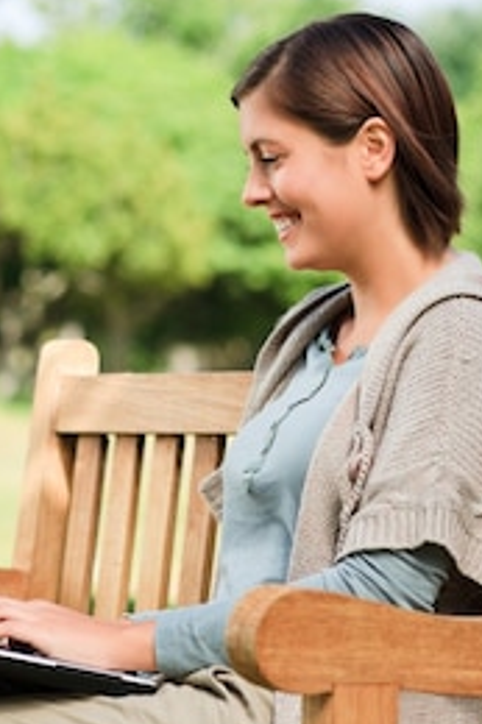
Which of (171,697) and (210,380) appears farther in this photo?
(210,380)

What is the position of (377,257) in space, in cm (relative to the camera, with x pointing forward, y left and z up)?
(327, -17, 13)

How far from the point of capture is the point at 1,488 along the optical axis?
26933 mm

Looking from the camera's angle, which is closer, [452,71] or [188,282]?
[188,282]

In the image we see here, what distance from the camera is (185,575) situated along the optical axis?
3.87 m

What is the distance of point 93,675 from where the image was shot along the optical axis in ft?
10.2

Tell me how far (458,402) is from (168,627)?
0.47 meters

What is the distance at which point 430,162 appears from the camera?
3.23 metres

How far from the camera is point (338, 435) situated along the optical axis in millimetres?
3139

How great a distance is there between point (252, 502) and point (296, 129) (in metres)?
0.48

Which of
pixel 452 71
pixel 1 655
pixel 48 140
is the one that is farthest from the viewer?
pixel 452 71

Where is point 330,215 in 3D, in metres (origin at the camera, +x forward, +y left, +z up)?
(3.23, -0.11, 0.18)

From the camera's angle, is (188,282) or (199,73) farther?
(199,73)

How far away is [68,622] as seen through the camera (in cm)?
323

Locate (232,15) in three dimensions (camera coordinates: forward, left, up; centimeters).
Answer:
(6324, 21, 837)

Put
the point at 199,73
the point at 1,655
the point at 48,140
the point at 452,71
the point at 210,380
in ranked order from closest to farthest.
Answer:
the point at 1,655 < the point at 210,380 < the point at 48,140 < the point at 199,73 < the point at 452,71

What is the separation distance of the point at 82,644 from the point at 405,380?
0.51m

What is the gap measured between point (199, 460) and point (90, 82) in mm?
48842

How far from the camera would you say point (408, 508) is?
2.98 metres

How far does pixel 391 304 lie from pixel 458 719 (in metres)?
0.53

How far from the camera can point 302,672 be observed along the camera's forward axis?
2.60m

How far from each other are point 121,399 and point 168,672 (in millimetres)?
864

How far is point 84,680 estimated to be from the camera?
3.11 m
